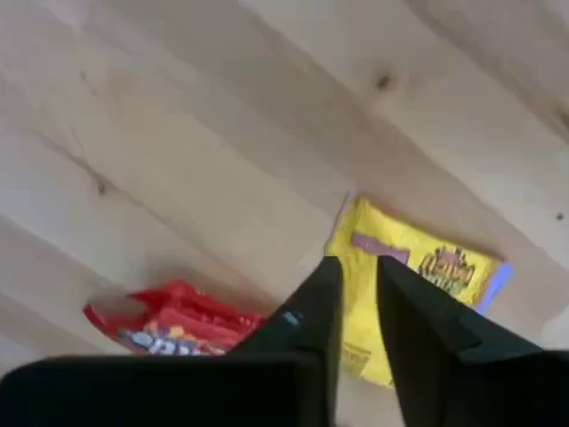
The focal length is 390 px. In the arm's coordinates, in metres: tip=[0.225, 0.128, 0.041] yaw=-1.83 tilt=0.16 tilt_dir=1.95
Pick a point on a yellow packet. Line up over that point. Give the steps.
Yellow packet: pixel (371, 235)
Spot straight below the gripper: (375, 201)
Error right in the picture: about -0.001 m
Error up in the picture: about -0.014 m
Picture right, in the arm's axes = (cos(yaw), sin(yaw)) = (cos(-1.83), sin(-1.83)) = (-0.256, -0.967)
Picture up, in the arm's axes = (-sin(yaw), cos(yaw)) = (0.967, -0.256)
Move = error right * picture right + error up * picture up = -0.001 * (-0.256, -0.967) + (-0.014) * (0.967, -0.256) = (-0.013, 0.005) m
Goal = tip + move = (0.225, 0.128) + (-0.013, 0.005) = (0.212, 0.133) m
Length of the move = sqrt((-0.013)^2 + 0.005^2) = 0.014 m
Lined up before the move (within 0.02 m)? 0.014 < 0.02, so yes
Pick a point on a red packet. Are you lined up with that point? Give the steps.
Red packet: pixel (168, 320)
Spot straight below the gripper: (375, 201)
Error right in the picture: about -0.083 m
Error up in the picture: about -0.048 m
Picture right, in the arm's axes = (cos(yaw), sin(yaw)) = (cos(-1.83), sin(-1.83)) = (-0.256, -0.967)
Picture up, in the arm's axes = (-sin(yaw), cos(yaw)) = (0.967, -0.256)
Move = error right * picture right + error up * picture up = -0.083 * (-0.256, -0.967) + (-0.048) * (0.967, -0.256) = (-0.025, 0.093) m
Goal = tip + move = (0.225, 0.128) + (-0.025, 0.093) = (0.200, 0.221) m
Length of the move = sqrt((-0.025)^2 + 0.093^2) = 0.096 m
Lined up (within 0.02 m)? 0.096 >= 0.02, so no
